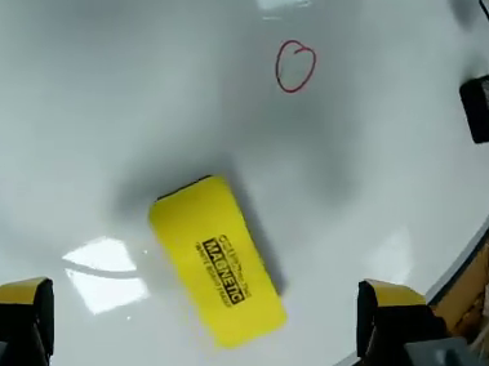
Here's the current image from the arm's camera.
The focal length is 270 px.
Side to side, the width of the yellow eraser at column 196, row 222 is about 4.7 cm.
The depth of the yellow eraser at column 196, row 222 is 15.0 cm.
